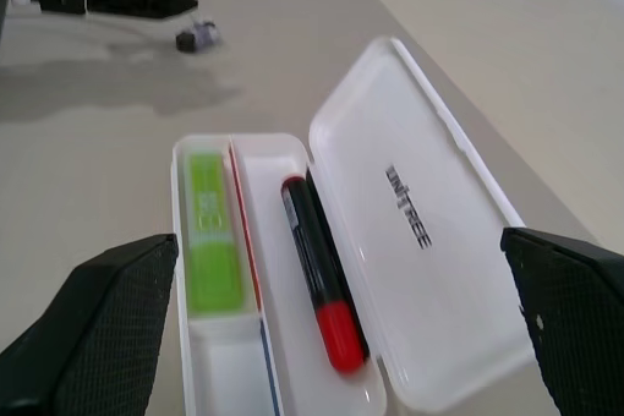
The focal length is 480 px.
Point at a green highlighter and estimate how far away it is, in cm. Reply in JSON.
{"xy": [215, 293], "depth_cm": 24.4}
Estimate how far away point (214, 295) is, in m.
0.24
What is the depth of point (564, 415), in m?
0.08
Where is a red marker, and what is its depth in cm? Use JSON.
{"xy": [332, 308], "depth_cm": 24.0}
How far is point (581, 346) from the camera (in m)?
0.07
